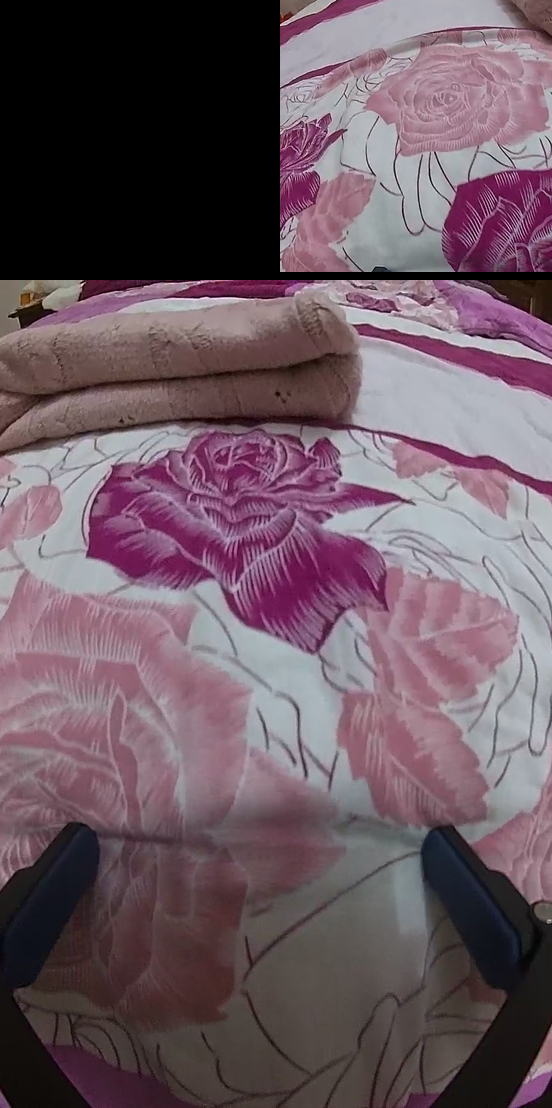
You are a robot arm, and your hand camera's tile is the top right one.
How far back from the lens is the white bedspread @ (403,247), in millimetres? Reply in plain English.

From the viewpoint of this photo, the white bedspread @ (403,247) is 105 millimetres away.

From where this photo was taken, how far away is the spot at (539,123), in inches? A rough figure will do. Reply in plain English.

In this image, the depth of the spot at (539,123) is roughly 5 inches.

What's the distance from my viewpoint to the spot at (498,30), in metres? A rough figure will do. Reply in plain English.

The camera sees the spot at (498,30) at a depth of 0.22 metres.

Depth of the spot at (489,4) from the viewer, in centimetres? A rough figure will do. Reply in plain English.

The camera is separated from the spot at (489,4) by 29 centimetres.

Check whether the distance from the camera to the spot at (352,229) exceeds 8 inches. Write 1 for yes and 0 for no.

0

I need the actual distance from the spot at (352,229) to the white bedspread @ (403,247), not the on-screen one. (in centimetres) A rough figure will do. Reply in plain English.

The distance separating the spot at (352,229) and the white bedspread @ (403,247) is roughly 3 centimetres.

